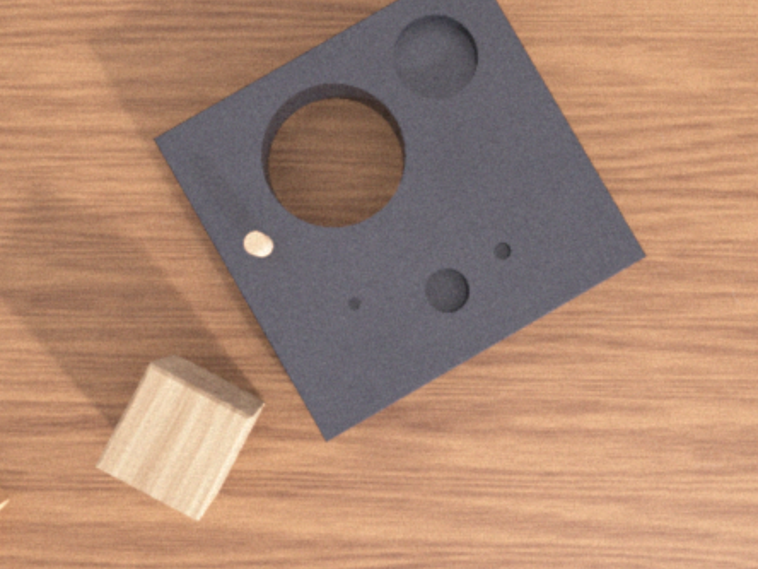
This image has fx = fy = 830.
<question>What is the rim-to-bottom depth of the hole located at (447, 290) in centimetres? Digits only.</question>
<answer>1</answer>
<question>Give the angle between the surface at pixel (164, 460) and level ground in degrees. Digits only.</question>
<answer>0</answer>
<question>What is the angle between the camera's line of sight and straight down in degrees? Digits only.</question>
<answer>1</answer>
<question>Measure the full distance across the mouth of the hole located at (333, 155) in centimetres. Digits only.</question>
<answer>5</answer>
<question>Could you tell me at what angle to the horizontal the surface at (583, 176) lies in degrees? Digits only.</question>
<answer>0</answer>
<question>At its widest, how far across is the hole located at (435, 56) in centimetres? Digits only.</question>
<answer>3</answer>
